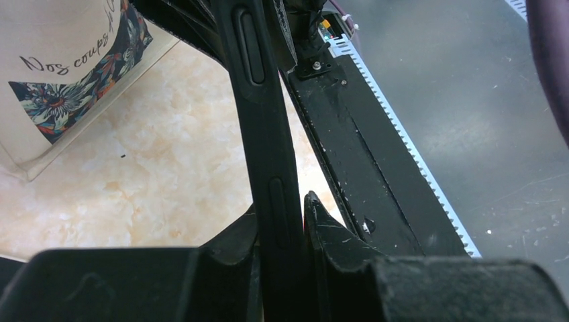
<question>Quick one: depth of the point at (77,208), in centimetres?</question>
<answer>37.3 centimetres</answer>
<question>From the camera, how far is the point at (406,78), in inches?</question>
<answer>18.7 inches</answer>
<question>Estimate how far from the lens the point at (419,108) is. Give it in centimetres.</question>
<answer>45.0 centimetres</answer>
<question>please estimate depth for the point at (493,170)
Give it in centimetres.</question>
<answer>40.5 centimetres</answer>
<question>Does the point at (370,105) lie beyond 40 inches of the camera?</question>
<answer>no</answer>
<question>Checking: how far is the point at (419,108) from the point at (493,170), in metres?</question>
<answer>0.136 metres</answer>
